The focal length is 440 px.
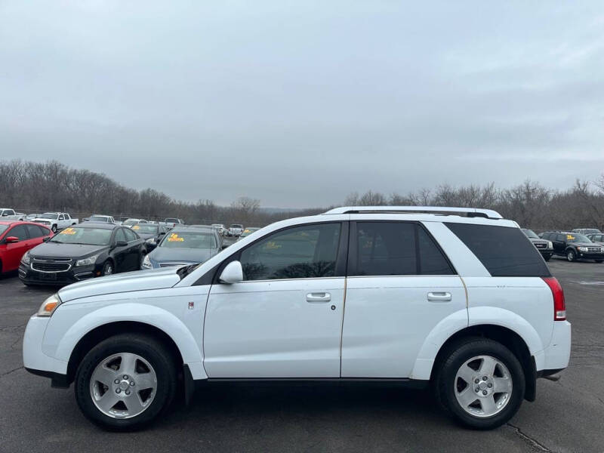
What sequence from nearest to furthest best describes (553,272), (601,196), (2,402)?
(2,402)
(553,272)
(601,196)

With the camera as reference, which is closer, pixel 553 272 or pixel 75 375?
pixel 75 375

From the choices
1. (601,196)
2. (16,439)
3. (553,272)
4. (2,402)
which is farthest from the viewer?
(601,196)

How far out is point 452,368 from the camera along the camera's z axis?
3748 millimetres

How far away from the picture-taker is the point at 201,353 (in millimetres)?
3674

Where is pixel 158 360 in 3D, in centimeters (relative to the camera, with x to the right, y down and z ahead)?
(-117, 110, 362)

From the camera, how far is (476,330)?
3.91 m

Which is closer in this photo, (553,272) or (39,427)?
(39,427)

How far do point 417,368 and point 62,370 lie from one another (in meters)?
2.98

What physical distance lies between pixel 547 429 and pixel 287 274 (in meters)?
2.67

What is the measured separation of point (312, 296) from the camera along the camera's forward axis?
3717 millimetres

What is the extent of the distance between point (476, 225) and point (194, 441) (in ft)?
10.1

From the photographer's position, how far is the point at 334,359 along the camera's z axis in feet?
12.2

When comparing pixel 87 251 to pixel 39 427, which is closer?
pixel 39 427

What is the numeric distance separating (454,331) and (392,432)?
100 centimetres

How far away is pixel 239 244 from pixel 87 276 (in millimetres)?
7473

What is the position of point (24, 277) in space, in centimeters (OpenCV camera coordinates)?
(-615, 113, 981)

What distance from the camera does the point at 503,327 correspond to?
3.83 metres

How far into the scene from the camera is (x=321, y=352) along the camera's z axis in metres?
3.71

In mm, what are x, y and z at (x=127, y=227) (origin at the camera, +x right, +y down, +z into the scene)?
(-5252, 34, 13359)

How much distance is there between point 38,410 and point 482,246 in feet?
14.1

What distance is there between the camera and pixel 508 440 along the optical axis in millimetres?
3670

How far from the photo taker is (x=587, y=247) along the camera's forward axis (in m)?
25.5
